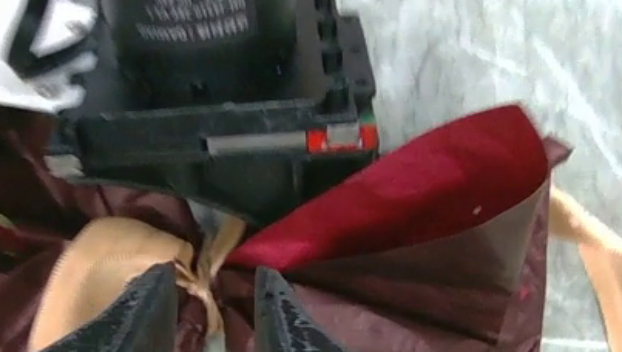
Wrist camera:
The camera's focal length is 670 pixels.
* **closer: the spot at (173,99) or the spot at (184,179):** The spot at (173,99).
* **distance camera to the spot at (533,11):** 30.1 centimetres.
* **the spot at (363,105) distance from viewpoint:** 19.6 centimetres.
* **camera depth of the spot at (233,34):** 17.9 centimetres.
